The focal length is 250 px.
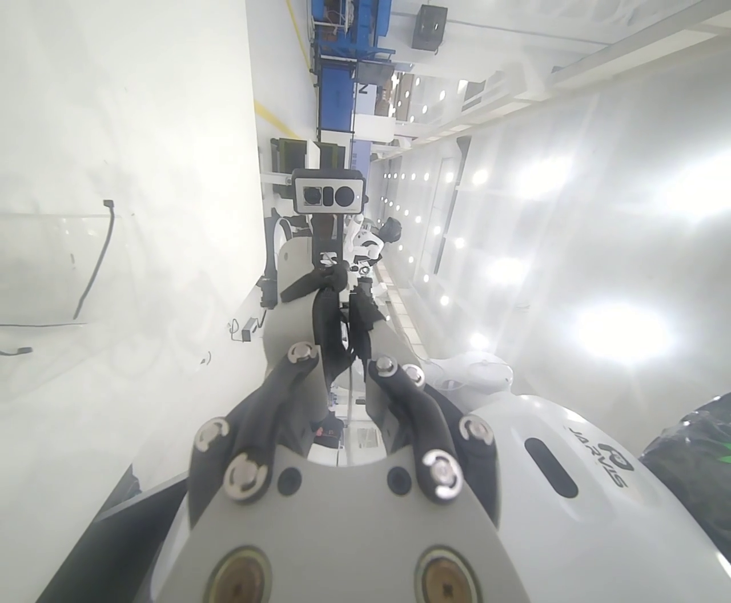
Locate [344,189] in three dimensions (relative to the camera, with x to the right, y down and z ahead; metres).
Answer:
(-0.006, -0.099, 0.228)

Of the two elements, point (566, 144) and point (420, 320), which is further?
point (420, 320)

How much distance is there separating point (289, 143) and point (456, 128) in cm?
467.7

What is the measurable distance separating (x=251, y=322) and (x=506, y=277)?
4393mm

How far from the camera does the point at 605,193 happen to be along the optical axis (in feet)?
11.078

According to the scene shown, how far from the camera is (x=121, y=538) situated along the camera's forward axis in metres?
0.417

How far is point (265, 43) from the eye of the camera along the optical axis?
96.92 inches

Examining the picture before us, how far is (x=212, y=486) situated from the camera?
0.061 metres

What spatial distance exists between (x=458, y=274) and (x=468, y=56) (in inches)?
147.91

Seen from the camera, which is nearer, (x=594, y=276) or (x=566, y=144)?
(x=594, y=276)

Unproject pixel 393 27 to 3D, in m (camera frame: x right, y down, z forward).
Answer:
(0.671, -4.390, 4.115)

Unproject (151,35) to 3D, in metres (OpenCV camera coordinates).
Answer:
(-0.207, -0.273, 0.263)

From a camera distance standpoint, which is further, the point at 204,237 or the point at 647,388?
the point at 647,388

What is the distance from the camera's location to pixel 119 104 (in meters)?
0.231

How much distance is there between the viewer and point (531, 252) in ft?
13.869

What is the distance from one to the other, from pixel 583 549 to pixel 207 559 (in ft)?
1.265

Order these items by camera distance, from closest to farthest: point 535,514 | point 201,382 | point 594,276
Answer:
1. point 535,514
2. point 201,382
3. point 594,276

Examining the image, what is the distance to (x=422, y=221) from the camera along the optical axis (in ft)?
22.482

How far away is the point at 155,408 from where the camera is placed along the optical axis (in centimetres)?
29.9

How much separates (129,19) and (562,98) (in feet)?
18.843

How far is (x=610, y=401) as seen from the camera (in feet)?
10.855

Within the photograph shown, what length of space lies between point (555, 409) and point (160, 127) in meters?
0.631

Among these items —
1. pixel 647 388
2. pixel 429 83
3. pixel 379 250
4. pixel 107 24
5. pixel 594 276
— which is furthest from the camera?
pixel 429 83
